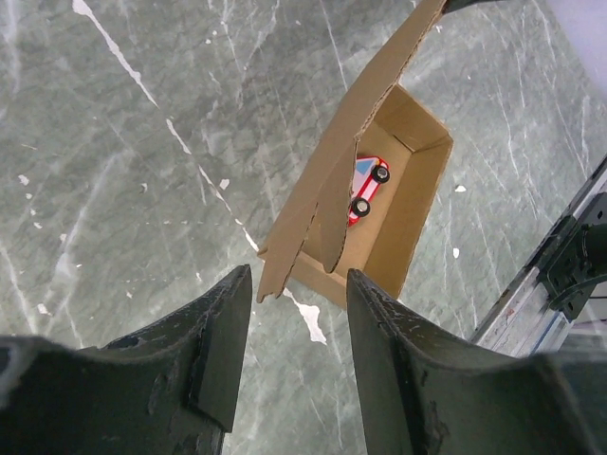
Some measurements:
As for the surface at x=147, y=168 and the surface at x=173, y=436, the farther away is the surface at x=147, y=168.
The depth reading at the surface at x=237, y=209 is 11.4 inches.
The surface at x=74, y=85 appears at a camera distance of 10.1 inches.
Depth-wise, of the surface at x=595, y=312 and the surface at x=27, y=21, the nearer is the surface at x=27, y=21.
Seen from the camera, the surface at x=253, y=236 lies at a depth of 11.5 inches.
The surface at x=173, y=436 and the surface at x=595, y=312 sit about 22.1 inches from each other.
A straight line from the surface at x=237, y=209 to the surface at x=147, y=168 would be 2.8 inches long.
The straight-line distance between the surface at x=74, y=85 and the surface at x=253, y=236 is 6.5 inches.
